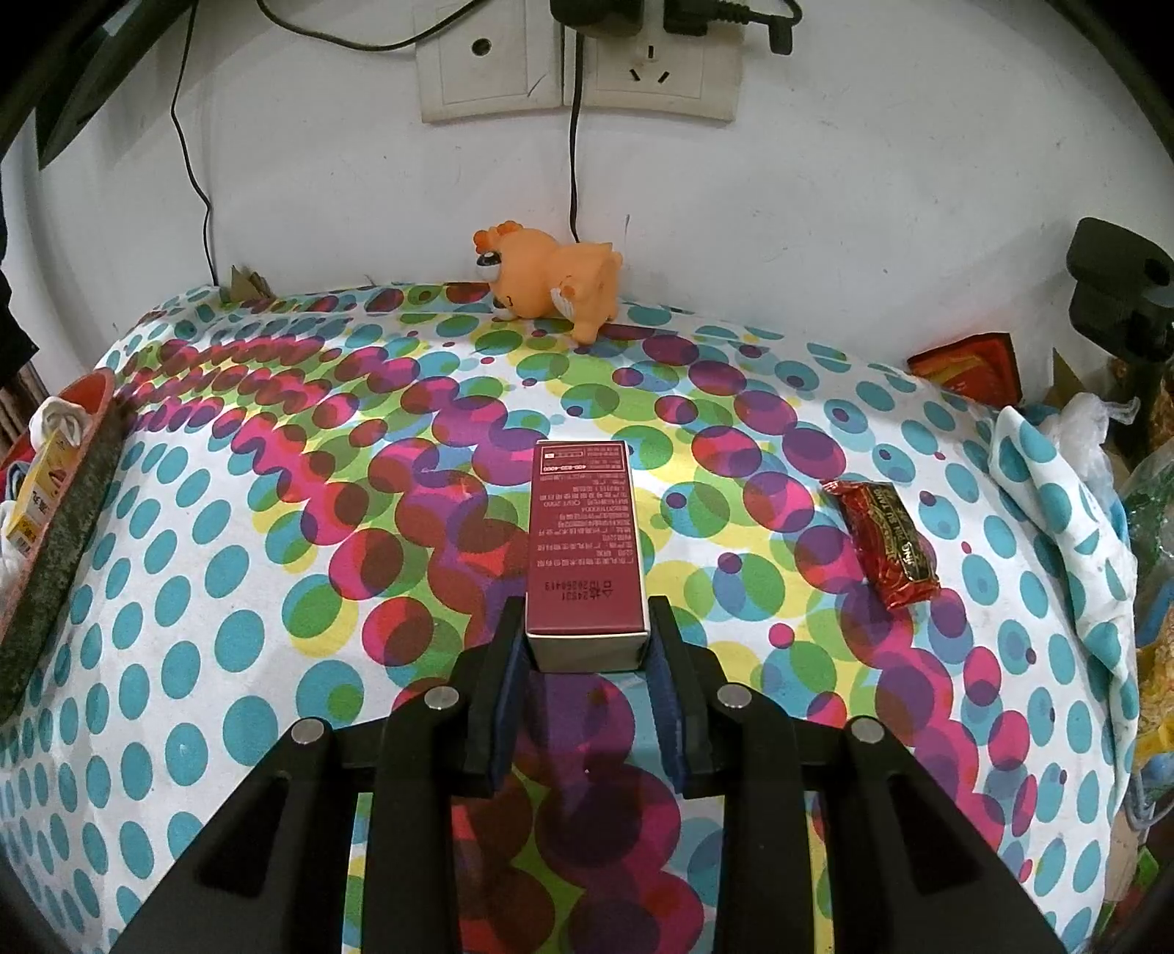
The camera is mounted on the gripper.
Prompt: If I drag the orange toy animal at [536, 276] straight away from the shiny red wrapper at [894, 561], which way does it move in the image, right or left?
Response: Left.

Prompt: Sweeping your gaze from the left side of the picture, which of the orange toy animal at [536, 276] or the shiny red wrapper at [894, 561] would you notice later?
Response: The shiny red wrapper.

